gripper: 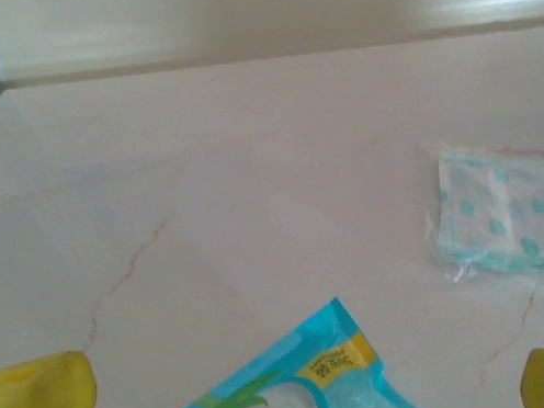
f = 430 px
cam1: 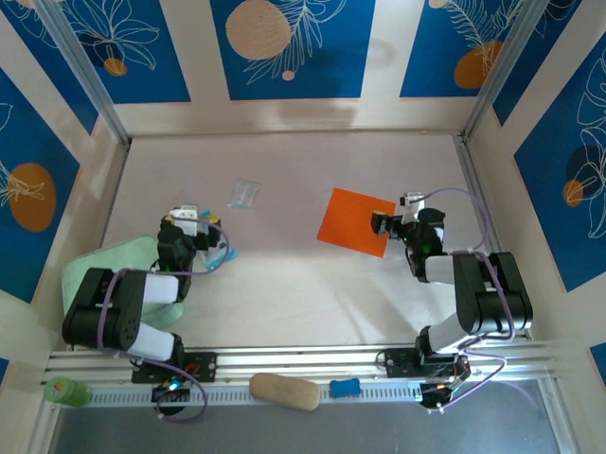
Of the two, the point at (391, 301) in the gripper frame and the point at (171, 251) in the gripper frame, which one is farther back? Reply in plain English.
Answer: My answer is the point at (171, 251) in the gripper frame.
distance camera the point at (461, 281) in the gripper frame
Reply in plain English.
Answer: Estimated at 20.7 cm.
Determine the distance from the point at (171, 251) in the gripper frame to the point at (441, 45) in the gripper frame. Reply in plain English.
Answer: Somewhere around 32.1 cm.
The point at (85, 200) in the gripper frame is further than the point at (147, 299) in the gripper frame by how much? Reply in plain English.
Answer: by 7.3 cm
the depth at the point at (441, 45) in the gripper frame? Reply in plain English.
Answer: That's 40.4 cm.
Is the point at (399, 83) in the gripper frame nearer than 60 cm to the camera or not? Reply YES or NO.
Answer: YES
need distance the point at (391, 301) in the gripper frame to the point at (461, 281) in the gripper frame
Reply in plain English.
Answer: It's about 3.7 cm.
